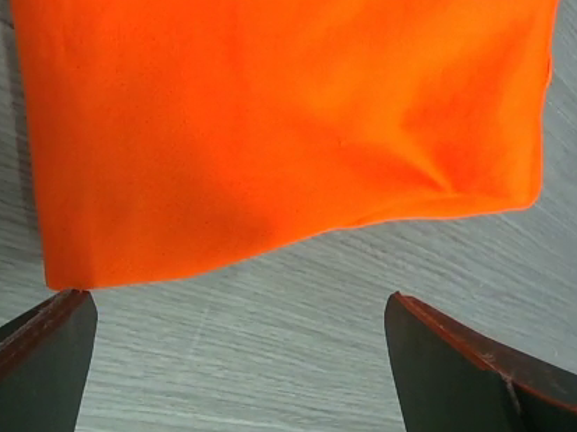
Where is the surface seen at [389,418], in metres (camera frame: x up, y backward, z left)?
(-0.104, -0.281, -0.051)

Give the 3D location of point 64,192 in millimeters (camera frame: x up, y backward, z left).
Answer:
(6, -141, 59)

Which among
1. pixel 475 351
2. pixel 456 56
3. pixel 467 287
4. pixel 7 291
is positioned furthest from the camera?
pixel 467 287

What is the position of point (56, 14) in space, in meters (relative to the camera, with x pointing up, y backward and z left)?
(0.047, -0.126, 0.054)

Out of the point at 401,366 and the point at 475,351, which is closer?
the point at 475,351

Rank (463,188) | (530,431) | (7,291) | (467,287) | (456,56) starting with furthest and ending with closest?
1. (467,287)
2. (463,188)
3. (456,56)
4. (7,291)
5. (530,431)

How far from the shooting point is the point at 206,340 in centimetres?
20.2

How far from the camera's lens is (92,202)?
0.143m

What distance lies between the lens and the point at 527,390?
81 mm

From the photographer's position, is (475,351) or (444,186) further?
(444,186)

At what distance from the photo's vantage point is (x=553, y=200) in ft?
1.032

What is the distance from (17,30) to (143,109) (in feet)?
0.115

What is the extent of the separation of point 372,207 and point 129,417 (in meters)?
0.114

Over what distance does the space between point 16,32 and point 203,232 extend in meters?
0.071

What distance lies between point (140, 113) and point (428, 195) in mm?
112

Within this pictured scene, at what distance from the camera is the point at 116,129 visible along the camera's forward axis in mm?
140

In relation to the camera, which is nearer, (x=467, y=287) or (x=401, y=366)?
(x=401, y=366)

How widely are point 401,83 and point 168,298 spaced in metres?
0.106

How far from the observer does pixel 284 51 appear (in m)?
0.159

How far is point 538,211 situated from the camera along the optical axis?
1.011ft

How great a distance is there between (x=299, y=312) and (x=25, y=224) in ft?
0.374

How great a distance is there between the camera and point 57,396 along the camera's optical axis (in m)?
0.115

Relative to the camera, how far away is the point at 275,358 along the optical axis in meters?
0.224
